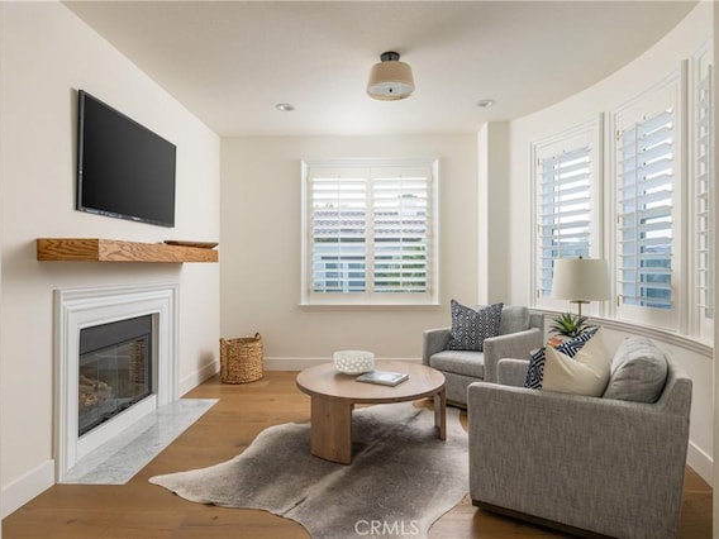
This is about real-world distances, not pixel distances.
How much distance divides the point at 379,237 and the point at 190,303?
2.12 meters

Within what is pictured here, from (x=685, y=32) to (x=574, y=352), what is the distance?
6.98 ft

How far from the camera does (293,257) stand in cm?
497

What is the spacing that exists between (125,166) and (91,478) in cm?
200

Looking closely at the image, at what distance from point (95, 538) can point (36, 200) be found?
5.55 feet

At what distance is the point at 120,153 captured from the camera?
2984 millimetres

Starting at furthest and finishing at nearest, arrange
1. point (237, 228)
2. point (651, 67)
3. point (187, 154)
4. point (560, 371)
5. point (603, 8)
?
point (237, 228) > point (187, 154) > point (651, 67) > point (603, 8) > point (560, 371)

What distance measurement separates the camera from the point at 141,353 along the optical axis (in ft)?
11.5

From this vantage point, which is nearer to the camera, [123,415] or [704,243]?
[704,243]

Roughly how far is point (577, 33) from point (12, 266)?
348cm

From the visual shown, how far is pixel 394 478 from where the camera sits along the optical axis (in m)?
2.44

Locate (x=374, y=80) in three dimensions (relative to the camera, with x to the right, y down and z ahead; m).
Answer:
(0.10, -1.25, 2.87)

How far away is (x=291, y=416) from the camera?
3.46 meters

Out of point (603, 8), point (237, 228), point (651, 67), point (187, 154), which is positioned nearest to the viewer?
point (603, 8)

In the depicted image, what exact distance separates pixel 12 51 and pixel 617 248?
4024mm

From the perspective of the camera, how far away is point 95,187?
2.72 m

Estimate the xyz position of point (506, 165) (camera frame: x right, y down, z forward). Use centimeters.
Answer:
(155, -109, 453)

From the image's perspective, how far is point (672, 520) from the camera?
1734mm

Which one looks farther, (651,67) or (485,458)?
(651,67)

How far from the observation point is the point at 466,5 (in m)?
2.45

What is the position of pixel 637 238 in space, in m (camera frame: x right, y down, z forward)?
(2.03, -0.23, 3.14)

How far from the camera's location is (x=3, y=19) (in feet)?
6.78

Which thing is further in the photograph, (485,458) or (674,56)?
(674,56)
